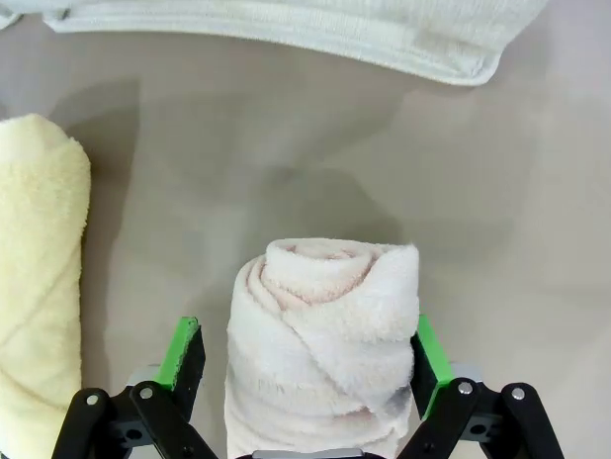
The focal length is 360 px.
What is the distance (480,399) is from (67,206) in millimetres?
188

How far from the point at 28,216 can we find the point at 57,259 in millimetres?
30

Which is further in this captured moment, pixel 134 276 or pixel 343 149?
pixel 134 276

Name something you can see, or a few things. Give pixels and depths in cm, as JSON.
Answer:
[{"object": "pink towel", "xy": [323, 331], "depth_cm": 9.8}]

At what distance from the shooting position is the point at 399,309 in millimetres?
101

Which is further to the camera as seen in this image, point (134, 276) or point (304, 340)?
point (134, 276)

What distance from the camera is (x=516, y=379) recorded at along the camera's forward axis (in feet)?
0.552

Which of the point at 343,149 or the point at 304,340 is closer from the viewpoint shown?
the point at 304,340

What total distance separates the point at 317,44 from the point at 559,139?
13.1 centimetres

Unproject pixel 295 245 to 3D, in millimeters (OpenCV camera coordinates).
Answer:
(-3, 5, 117)

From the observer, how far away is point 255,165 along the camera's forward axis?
0.170 m

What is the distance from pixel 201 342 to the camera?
130 millimetres

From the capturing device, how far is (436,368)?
0.098m

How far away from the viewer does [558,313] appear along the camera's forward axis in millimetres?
160

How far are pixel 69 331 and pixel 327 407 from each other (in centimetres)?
16.5

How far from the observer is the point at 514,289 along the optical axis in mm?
162

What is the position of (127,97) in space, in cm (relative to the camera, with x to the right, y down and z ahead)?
(-10.0, -7.4, 17.3)

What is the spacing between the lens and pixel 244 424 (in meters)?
0.113
